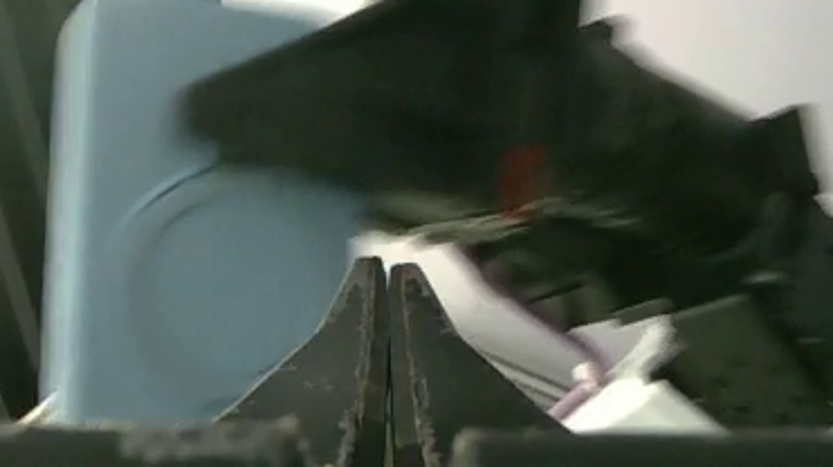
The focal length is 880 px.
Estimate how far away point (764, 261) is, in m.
0.298
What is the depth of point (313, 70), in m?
0.218
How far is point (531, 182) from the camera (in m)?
0.232
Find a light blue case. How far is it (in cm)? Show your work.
Pixel: (194, 272)
Endpoints: (51, 197), (358, 210)
Size in the image = sqrt((358 - 51)^2 + (210 - 197)^2) = 307 px
Physical size ≈ 7.4 cm
Distance from the camera = focal length * physical size / size in the image = 880 * 7.4 / 307 = 21.2 cm
